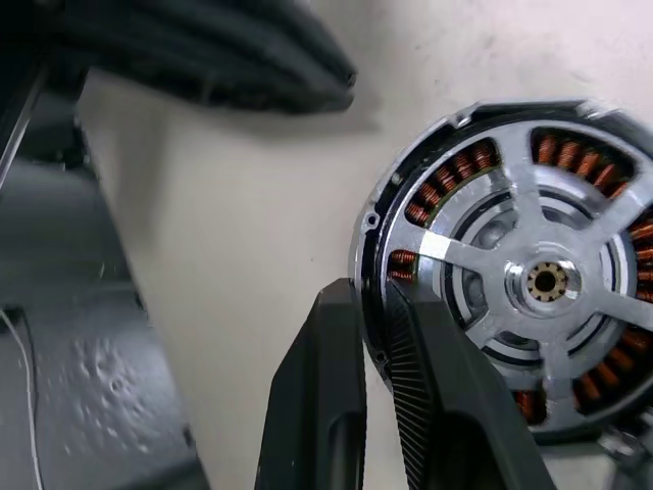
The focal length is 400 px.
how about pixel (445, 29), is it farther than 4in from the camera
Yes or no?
yes
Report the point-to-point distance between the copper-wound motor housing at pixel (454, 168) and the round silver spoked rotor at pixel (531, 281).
1.2in
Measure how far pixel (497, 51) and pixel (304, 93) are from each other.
3.1in
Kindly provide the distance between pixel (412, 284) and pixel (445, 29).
4.2in
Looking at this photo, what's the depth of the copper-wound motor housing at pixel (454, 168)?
3.8in
